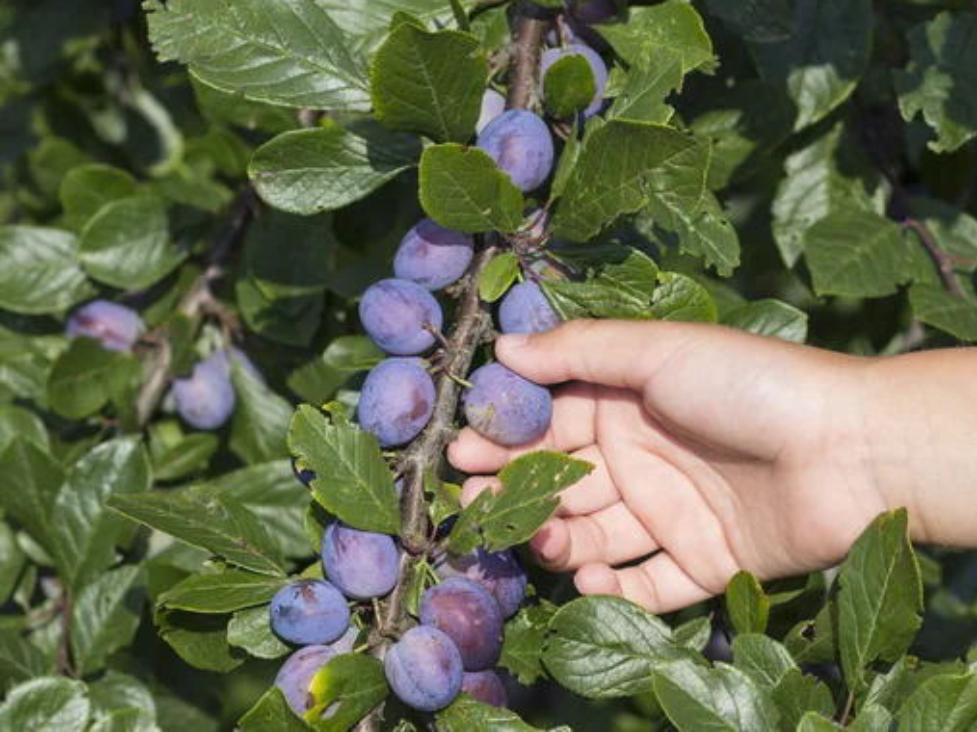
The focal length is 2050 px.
**How wide must the gripper open to fit around the plum at (x=396, y=401)? In meters, please. Tell me briefly.**
About 0.024 meters.

**Compute the depth of the plum at (x=396, y=401) in camera coordinates. In meters, please. Tell me briefly.**
0.682 meters from the camera.

**distance camera the green leaf at (x=259, y=43)
In meters, please. Tell me briefly.**
Its depth is about 0.702 meters.

